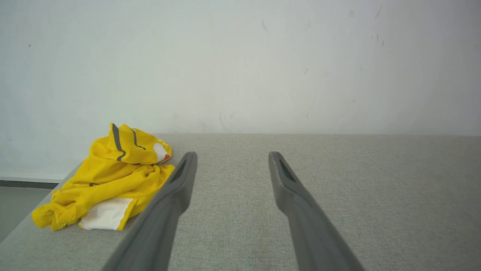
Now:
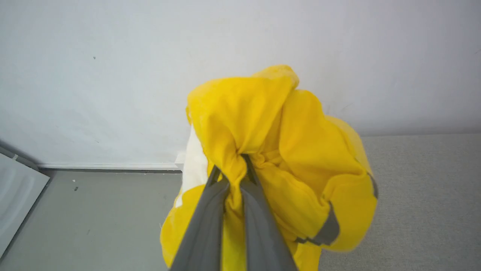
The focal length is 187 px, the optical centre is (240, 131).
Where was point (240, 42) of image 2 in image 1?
[135, 40]
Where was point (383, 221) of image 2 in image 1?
[226, 158]
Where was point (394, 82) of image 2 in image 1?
[249, 76]
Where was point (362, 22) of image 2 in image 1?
[212, 29]
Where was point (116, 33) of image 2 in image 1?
[38, 27]
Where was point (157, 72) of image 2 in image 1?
[68, 64]
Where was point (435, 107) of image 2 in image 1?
[285, 98]
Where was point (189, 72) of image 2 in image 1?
[96, 65]
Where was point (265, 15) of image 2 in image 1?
[150, 20]
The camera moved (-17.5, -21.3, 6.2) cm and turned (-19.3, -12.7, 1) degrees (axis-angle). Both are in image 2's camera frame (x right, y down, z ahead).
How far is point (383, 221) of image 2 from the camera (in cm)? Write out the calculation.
Match in image 1: (226, 158)
Lens distortion: too large to triangulate
Depth by eye ≈ 28.9 cm
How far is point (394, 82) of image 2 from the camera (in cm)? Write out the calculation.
Match in image 1: (249, 76)
Lens distortion: too large to triangulate
Depth by eye ≈ 35.3 cm
